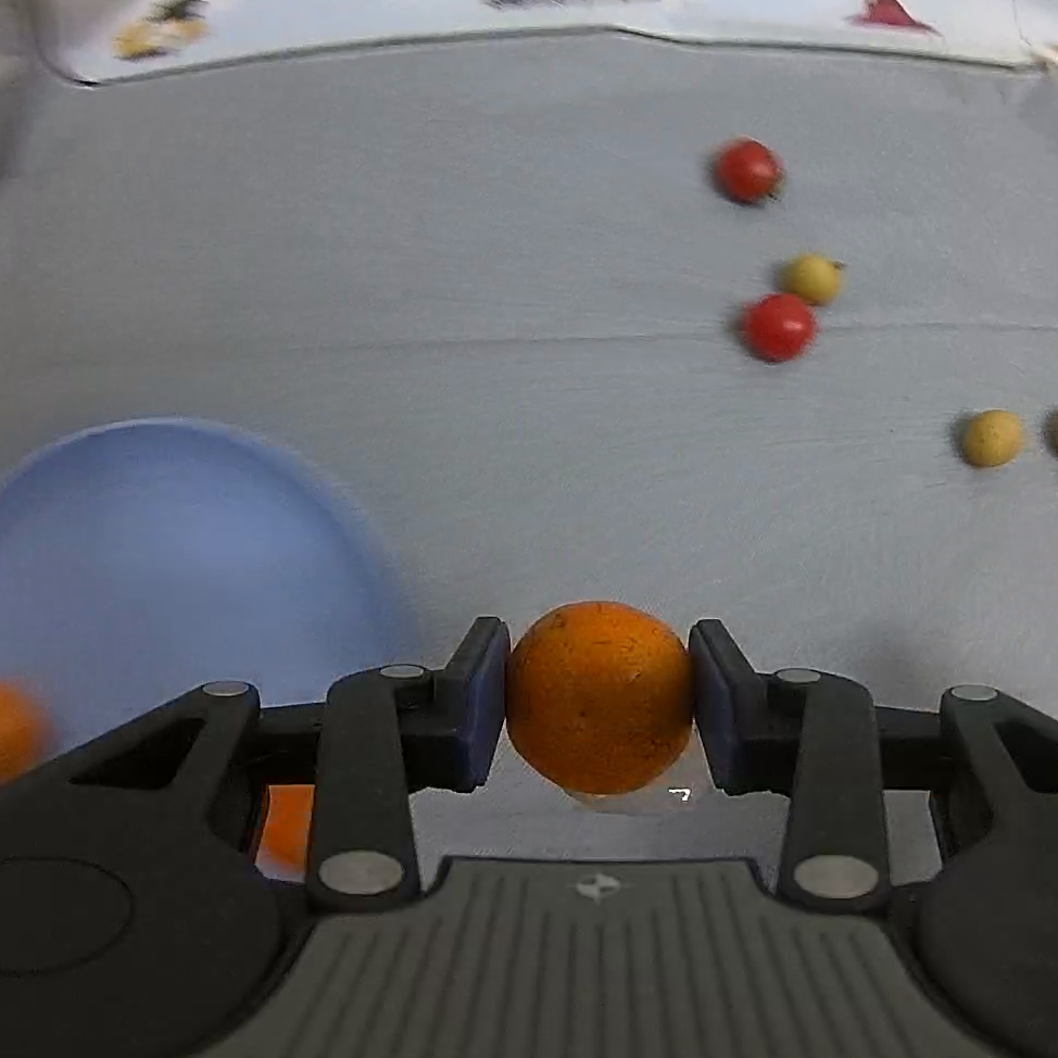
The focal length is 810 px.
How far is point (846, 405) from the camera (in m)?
0.343
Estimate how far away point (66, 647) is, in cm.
23.4
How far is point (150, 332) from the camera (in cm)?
30.7
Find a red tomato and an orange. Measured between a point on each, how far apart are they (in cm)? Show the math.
Red tomato: at (775, 326), depth: about 33.8 cm
Orange: at (600, 679), depth: about 12.6 cm
Gap across the image: about 11.4 cm
Depth gap = 33.8 - 12.6 = 21.2 cm
Total distance = sqrt(gap across the image^2 + depth gap^2) = sqrt(11.4^2 + 21.2^2) = 24.1 cm
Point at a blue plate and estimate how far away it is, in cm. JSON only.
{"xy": [152, 557], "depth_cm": 25.5}
